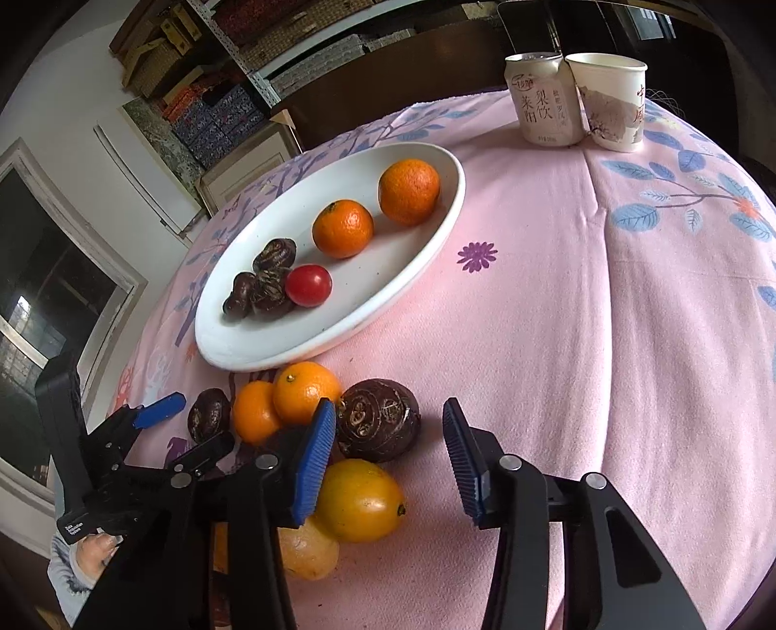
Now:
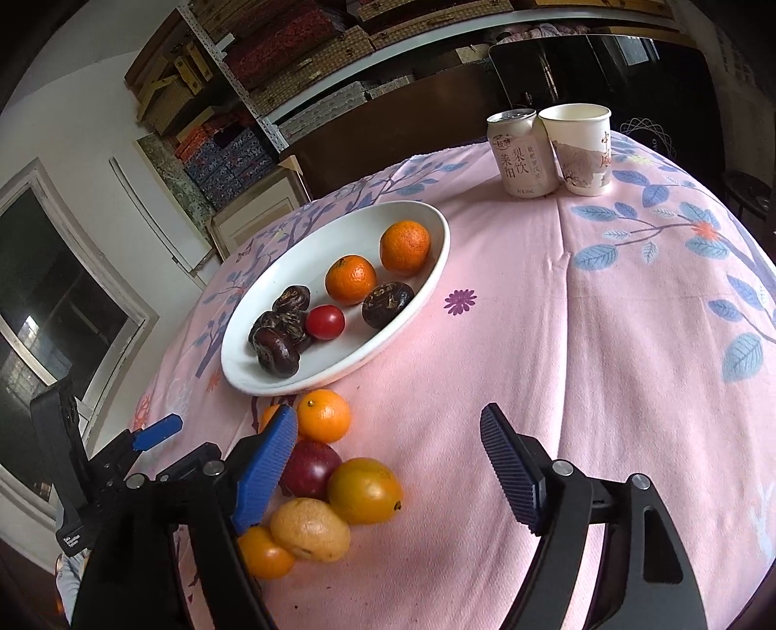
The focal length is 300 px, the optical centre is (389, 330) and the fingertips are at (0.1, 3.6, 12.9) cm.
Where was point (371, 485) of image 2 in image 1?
[364, 493]
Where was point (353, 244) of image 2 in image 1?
[347, 189]
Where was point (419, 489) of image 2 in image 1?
[428, 496]
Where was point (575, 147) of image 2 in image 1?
[608, 96]
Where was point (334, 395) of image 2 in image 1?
[321, 369]
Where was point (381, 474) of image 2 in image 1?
[376, 479]
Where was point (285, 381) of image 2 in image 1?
[263, 354]
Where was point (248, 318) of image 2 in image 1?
[227, 278]
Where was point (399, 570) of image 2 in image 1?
[403, 592]
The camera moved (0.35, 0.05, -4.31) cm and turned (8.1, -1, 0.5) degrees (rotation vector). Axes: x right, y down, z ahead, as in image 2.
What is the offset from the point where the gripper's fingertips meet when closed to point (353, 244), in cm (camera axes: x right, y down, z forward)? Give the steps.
Match in image 1: (347, 189)
Lens distortion: small
Without the rotation = (347, 189) rotated by (-8.1, 1, -0.5) degrees = (353, 238)
Disparity in y = 238 - 244 = -6 px, too small to triangulate
Depth by eye ~ 35.0 cm
Right of the camera ~ -4.4 cm
Down from the camera ~ -10.4 cm
From the fingertips = (right, down, depth) - fingertips = (-4.4, -10.4, 35.0) - (0.1, 3.6, 12.9) = (-4.5, -14.0, 22.1) cm
Between the fingers? no
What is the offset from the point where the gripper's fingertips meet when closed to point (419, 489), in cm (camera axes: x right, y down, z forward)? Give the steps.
Match in image 1: (428, 496)
Lens distortion: significant, but it mostly cancels in the depth
Without the rotation = (428, 496) rotated by (-8.1, 1, -0.5) degrees = (439, 557)
Disparity in y = 557 - 489 = 68 px
Pixels from centre = 557 - 330 = 227 px
Depth = (focal length * move down - pixels from centre * move ahead) / disparity = (300 * 0.05 - 227 * (-4.31)) / 68 = (15 - (-978.37)) / 68 = 993.37 / 68 = 14.6 cm
Right of the camera ~ 1.6 cm
Down from the camera ~ 8.6 cm
From the fingertips = (right, down, depth) - fingertips = (1.6, 8.6, 14.6) - (0.1, 3.6, 12.9) = (1.5, 5.0, 1.7) cm
Between the fingers? no
